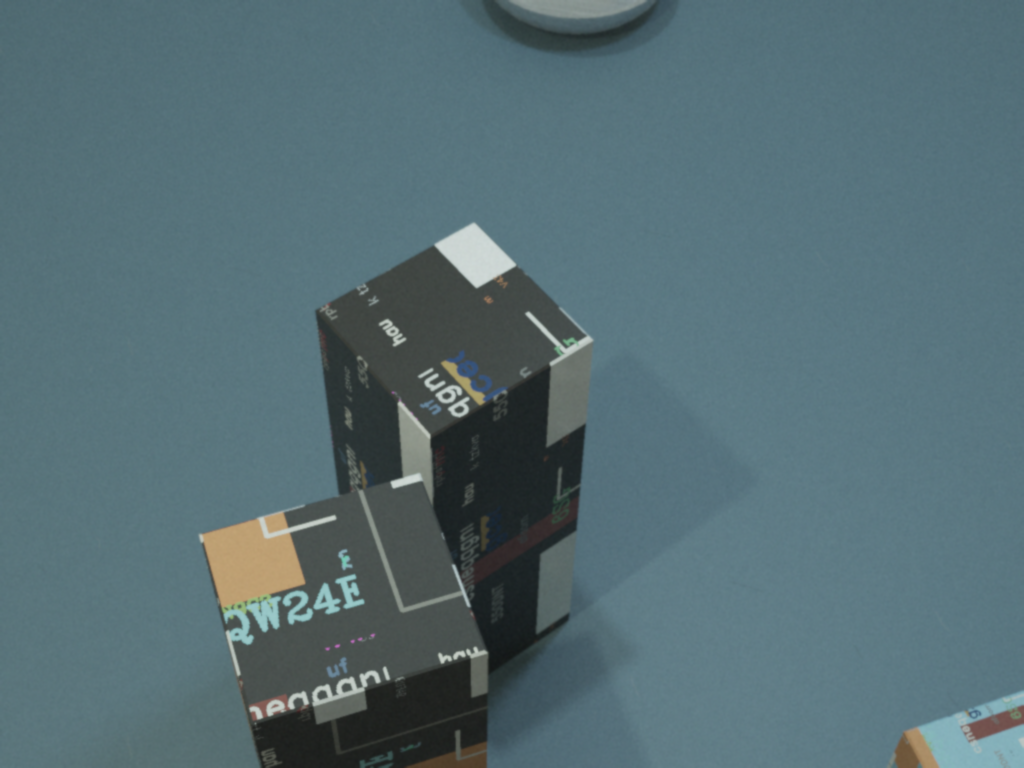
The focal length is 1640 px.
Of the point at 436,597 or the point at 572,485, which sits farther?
the point at 572,485

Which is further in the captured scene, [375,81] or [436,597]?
[375,81]

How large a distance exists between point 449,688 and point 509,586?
0.518 feet

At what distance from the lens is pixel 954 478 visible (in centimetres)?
76.9

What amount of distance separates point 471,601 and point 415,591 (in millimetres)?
144

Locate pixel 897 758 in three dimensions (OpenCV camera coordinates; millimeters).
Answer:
(141, 137, 603)

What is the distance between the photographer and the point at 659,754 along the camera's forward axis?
68.4 centimetres

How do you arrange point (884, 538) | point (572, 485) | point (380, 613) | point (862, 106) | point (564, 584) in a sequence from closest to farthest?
1. point (380, 613)
2. point (572, 485)
3. point (564, 584)
4. point (884, 538)
5. point (862, 106)

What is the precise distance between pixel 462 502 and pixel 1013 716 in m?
0.214

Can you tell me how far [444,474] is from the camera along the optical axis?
0.559 m

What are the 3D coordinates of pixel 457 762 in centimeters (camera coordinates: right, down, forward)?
(-1.8, 12.5, 54.4)

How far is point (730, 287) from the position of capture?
838 mm

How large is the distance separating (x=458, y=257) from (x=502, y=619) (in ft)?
0.552

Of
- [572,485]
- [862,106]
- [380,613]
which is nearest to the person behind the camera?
[380,613]

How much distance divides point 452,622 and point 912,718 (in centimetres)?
28.3

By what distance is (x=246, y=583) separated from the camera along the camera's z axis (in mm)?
502

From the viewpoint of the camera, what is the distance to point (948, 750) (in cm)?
58.5

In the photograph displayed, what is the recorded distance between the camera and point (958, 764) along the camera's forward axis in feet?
1.910

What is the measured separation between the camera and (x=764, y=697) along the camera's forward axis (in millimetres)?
700

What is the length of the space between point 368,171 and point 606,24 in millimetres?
161

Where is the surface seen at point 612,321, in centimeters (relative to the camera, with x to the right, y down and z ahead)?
(5.0, -3.1, 82.3)

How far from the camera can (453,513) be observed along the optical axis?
583mm
